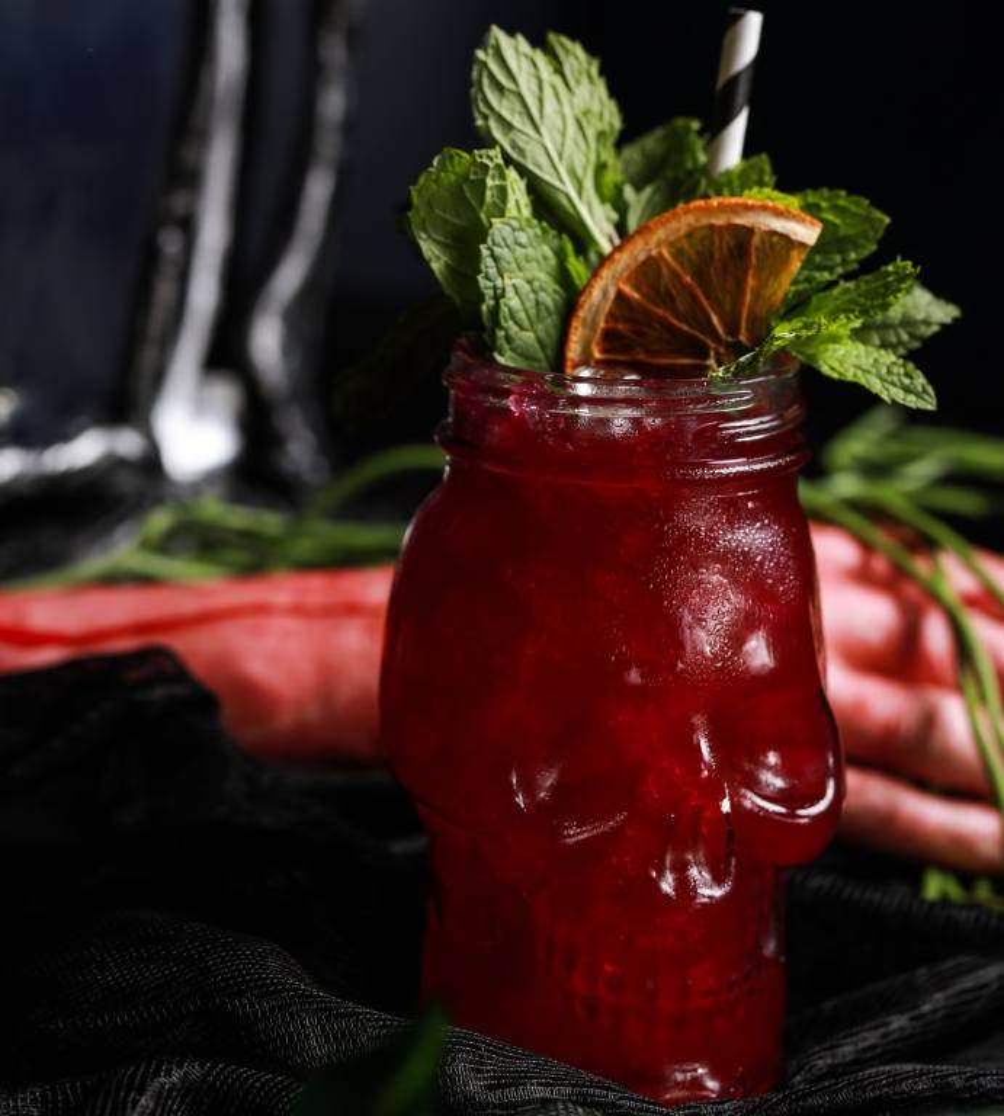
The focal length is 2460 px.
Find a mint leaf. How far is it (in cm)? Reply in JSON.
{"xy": [547, 128], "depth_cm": 47.3}
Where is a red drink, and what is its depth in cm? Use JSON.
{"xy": [615, 717], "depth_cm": 46.3}
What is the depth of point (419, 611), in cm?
48.0
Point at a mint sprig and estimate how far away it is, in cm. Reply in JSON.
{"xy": [605, 193], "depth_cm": 48.4}
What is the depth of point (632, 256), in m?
0.455
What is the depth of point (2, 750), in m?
0.577
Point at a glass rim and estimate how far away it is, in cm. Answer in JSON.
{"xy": [621, 385], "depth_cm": 45.2}
